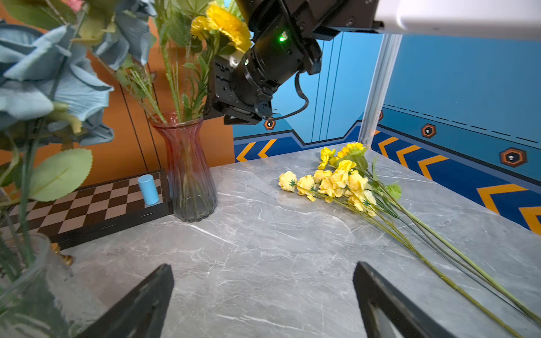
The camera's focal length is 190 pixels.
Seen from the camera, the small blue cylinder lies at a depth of 16 inches.
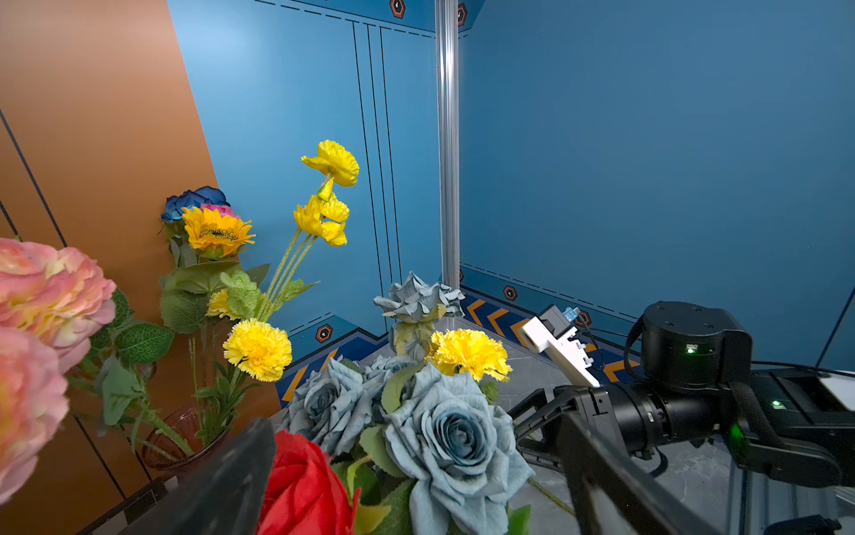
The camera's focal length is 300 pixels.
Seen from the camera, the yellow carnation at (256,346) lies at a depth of 12 inches.
